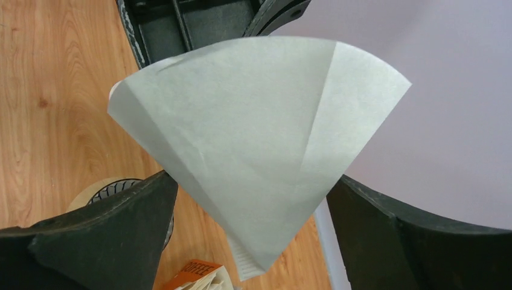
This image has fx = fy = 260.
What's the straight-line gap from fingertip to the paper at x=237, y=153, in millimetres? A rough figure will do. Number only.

45

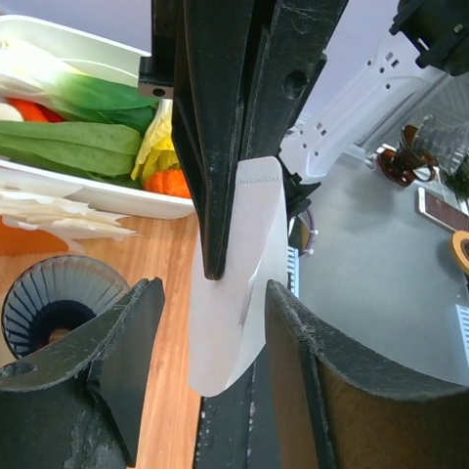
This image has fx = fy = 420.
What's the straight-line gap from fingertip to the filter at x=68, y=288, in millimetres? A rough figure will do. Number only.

236

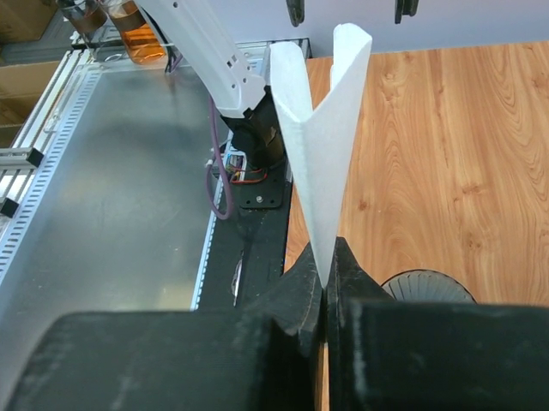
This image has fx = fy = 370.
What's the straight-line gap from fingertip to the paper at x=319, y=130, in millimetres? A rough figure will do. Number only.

71

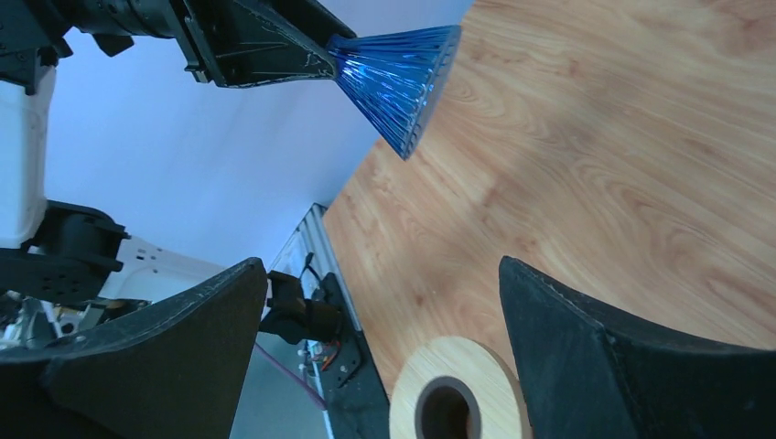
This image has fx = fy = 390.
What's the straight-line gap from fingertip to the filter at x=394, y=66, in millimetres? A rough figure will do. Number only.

139

